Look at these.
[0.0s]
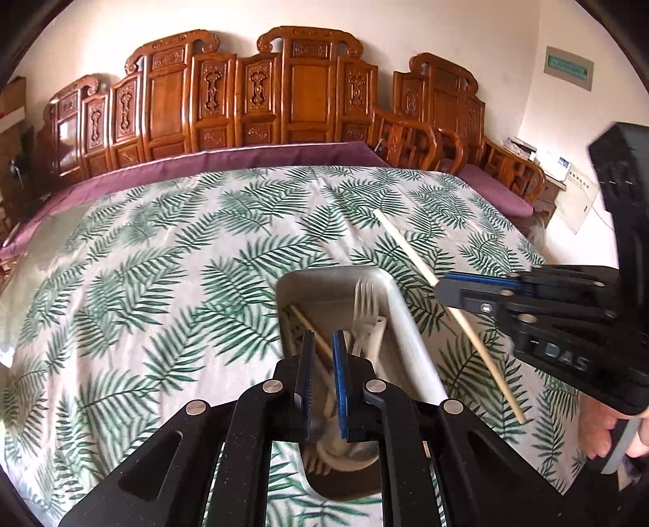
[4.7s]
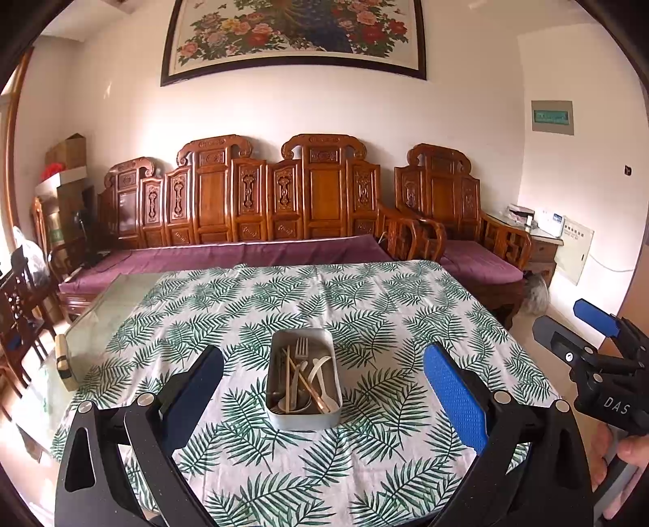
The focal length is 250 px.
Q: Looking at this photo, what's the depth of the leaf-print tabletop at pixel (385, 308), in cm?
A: 68
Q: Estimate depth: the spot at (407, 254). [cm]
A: 110
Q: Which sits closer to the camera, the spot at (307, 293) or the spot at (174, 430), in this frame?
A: spot at (174, 430)
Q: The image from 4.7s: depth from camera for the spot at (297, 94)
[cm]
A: 125
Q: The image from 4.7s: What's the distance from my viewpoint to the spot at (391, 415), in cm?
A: 38
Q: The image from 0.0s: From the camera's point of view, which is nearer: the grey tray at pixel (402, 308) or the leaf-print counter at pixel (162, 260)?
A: grey tray
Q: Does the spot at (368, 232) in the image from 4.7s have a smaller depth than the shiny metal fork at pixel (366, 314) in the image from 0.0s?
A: No
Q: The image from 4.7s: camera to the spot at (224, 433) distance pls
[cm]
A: 33
